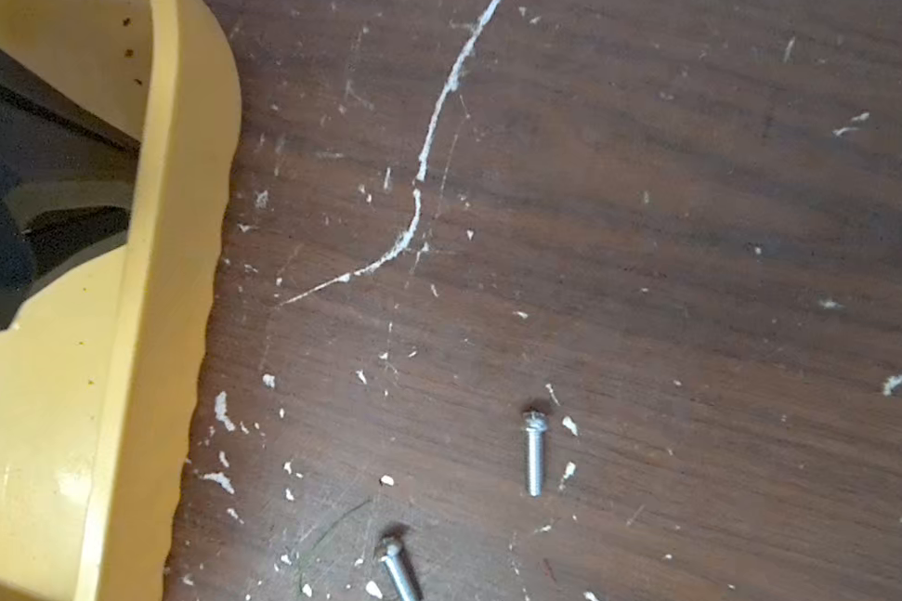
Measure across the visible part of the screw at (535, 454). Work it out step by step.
True size ~ 2.5 cm
Edge pixels: (535, 411), (535, 496)
Apparent size = 496 - 411 = 85 px
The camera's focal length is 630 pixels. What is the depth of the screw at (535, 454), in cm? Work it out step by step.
Distance from the camera = focal length * true size / apparent size = 630 * 2.5 / 85 = 18.5 cm
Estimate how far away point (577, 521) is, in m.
0.20
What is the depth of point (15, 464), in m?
0.22
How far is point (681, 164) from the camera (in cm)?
18.4
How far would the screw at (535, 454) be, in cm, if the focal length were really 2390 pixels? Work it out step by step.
Distance from the camera = focal length * true size / apparent size = 2390 * 2.5 / 85 = 70.3 cm
